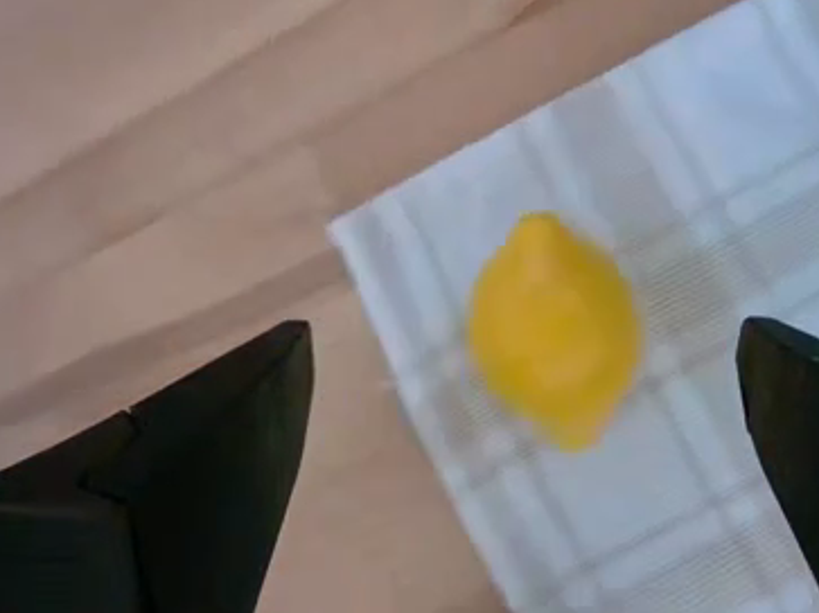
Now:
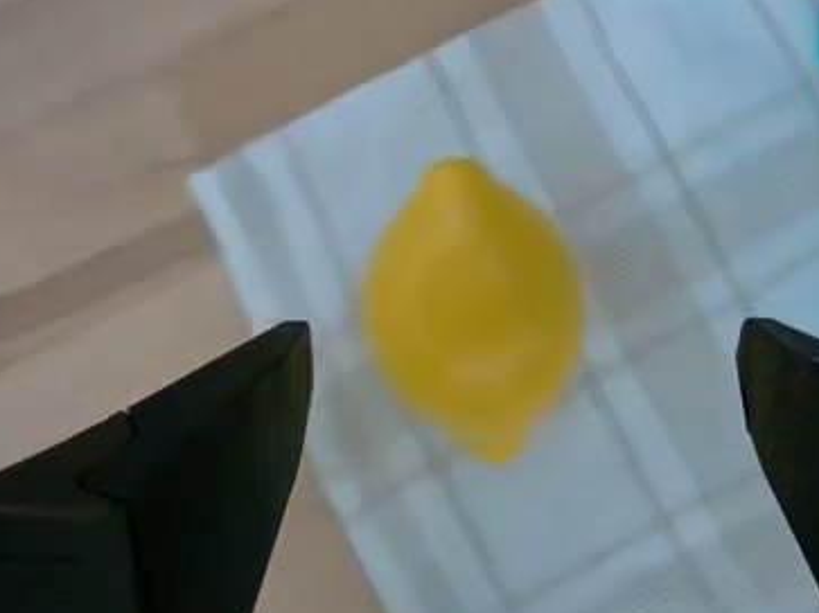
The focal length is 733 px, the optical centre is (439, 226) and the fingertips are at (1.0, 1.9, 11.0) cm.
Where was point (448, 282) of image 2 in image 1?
[534, 309]
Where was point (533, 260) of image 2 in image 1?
[599, 292]
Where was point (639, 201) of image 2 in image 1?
[691, 239]
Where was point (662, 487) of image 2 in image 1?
[713, 474]
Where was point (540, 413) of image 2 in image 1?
[609, 412]
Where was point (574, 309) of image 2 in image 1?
[635, 329]
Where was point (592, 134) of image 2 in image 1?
[650, 183]
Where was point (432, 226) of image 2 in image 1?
[520, 265]
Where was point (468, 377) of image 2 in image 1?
[549, 384]
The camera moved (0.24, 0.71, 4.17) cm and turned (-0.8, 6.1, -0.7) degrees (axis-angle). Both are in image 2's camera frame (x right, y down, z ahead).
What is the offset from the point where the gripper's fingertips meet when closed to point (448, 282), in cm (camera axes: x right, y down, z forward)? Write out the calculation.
Match in image 1: (534, 309)
Lens distortion: small
With the camera's turn undone = (534, 309) rotated by (0.8, -6.1, 0.7) degrees = (454, 299)
Shift in y = 299 − 282 = 17 px
Pixels from centre = 299 − 226 = 73 px
Depth = (focal length × move down − pixels from centre × move ahead) ÷ shift = (733 × 0.71 − 73 × 4.17) ÷ 17 = (520.43 − 304.41) ÷ 17 = 216.02 ÷ 17 = 12.7 cm
Right of the camera = (x − centre x) × depth ÷ focal length = (448 − 439) × 12.7 ÷ 733 = 0.2 cm
Down from the camera = (y − centre y) × depth ÷ focal length = (282 − 226) × 12.7 ÷ 733 = 1.0 cm
From the fingertips = (right, down, depth) − fingertips = (0.2, 1.0, 12.7) − (1.0, 1.9, 11.0) = (-0.8, -0.9, 1.7) cm
Would the fingertips close on that exact spot? no
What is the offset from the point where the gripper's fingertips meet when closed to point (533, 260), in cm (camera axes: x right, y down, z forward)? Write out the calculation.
Match in image 1: (599, 292)
Lens distortion: small
With the camera's turn undone = (599, 292) rotated by (0.8, -6.1, 0.7) degrees = (518, 282)
Shift in y = 282 − 260 = 22 px
Pixels from centre = 282 − 226 = 56 px
Depth = (focal length × move down − pixels from centre × move ahead) ÷ shift = (733 × 0.71 − 56 × 4.17) ÷ 22 = (520.43 − 233.52) ÷ 22 = 286.91 ÷ 22 = 13.0 cm
Right of the camera = (x − centre x) × depth ÷ focal length = (533 − 439) × 13.0 ÷ 733 = 1.7 cm
Down from the camera = (y − centre y) × depth ÷ focal length = (260 − 226) × 13.0 ÷ 733 = 0.6 cm
From the fingertips = (right, down, depth) − fingertips = (1.7, 0.6, 13.0) − (1.0, 1.9, 11.0) = (0.7, -1.3, 2.0) cm
Would the fingertips close on that exact spot? no
